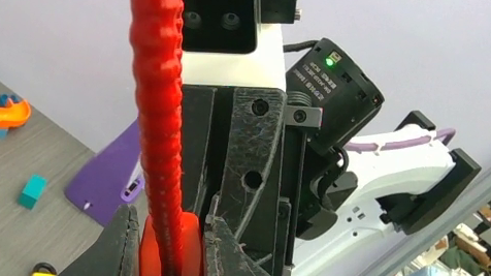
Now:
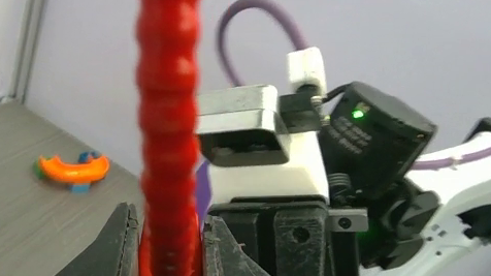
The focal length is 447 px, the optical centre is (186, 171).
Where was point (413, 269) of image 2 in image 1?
[330, 245]
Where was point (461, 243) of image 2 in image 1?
[376, 227]
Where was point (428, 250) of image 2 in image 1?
[346, 229]
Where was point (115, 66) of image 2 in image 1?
[45, 3]
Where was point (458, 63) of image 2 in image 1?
[390, 53]
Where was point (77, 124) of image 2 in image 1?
out of view
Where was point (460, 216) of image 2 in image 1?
[378, 200]
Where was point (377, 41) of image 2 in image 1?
[319, 20]
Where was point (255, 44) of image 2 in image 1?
hidden
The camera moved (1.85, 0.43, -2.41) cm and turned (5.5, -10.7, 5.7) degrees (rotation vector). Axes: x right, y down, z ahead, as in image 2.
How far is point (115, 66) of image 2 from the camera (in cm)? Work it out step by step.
In image 1: (45, 3)
Lens distortion: small
Corrected for the turn = (45, 3) rotated by (-5.5, 10.7, -5.7) degrees = (123, 66)
Parallax in x = 123 - 115 = 8 px, too small to triangulate
Estimated depth ≈ 91.4 cm
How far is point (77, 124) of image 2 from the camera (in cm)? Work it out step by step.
In image 1: out of view, so can't triangulate
Estimated depth ≈ 99.8 cm
